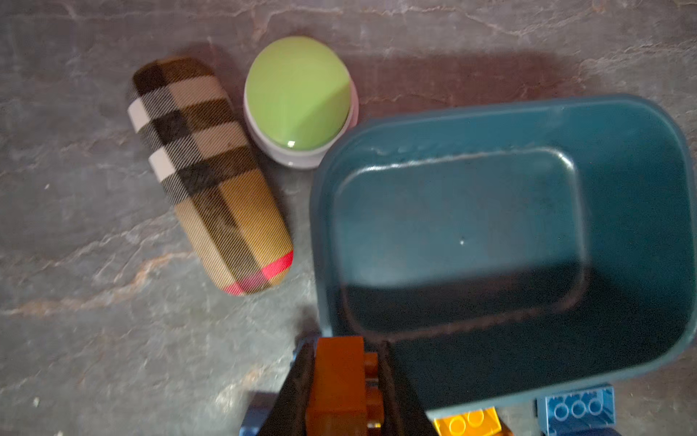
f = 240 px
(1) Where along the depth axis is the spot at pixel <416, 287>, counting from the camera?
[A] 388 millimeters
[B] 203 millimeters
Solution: B
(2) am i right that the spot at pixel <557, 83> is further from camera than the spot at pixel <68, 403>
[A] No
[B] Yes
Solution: B
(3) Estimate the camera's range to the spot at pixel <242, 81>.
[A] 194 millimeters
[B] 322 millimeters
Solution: A
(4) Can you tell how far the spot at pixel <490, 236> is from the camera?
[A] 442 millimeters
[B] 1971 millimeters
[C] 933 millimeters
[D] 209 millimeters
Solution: D
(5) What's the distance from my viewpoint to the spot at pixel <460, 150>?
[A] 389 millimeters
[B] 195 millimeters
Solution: B
